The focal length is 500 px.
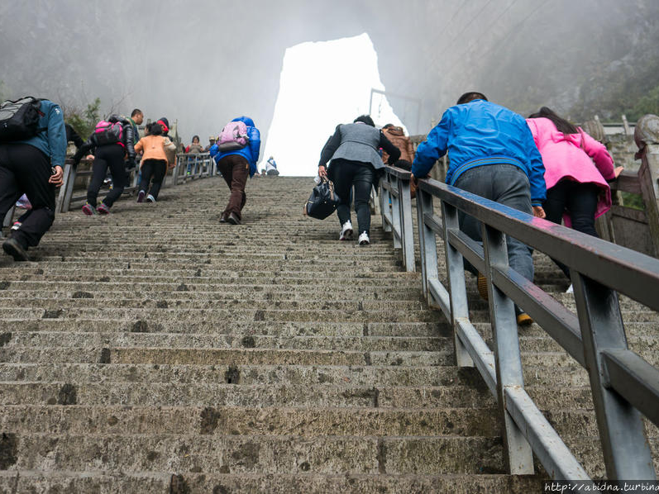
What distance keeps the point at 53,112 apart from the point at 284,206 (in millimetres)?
5019

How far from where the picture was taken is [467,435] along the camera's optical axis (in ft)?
5.75

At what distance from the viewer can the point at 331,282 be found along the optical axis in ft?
12.2

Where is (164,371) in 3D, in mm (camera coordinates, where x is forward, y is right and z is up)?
(2160, -724, -544)

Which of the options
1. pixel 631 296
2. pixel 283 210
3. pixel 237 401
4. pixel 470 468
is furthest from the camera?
pixel 283 210

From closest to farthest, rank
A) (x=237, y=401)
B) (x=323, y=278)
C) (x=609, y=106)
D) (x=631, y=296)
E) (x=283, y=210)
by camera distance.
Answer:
(x=631, y=296)
(x=237, y=401)
(x=323, y=278)
(x=283, y=210)
(x=609, y=106)

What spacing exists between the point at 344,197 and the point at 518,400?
406 centimetres

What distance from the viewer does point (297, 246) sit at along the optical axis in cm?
514

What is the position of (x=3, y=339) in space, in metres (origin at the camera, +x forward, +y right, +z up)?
(2.52, -1.68, -0.48)

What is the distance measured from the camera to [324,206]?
5.39m

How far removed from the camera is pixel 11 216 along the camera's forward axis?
5.70 m

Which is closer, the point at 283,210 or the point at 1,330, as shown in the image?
the point at 1,330

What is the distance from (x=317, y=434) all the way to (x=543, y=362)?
3.83ft

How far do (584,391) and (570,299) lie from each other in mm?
1489

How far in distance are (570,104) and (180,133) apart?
43.7 m

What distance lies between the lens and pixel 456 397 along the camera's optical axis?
6.43 feet

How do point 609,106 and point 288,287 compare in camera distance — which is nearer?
point 288,287

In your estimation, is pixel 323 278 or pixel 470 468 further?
pixel 323 278

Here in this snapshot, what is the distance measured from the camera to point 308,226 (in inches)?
261

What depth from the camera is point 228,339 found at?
8.51 ft

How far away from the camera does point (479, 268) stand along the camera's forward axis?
196 centimetres

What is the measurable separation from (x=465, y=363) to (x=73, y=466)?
158 centimetres

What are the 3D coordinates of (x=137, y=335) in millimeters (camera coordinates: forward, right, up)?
(2581, -1005, -465)
